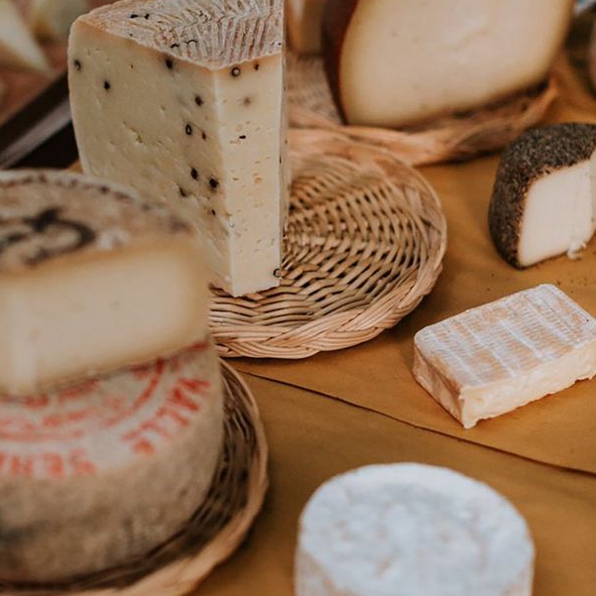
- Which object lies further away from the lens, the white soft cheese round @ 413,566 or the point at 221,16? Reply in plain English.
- The point at 221,16 is farther.
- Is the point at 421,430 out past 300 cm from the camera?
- No.
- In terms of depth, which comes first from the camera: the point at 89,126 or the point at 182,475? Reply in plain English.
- The point at 182,475 is closer to the camera.
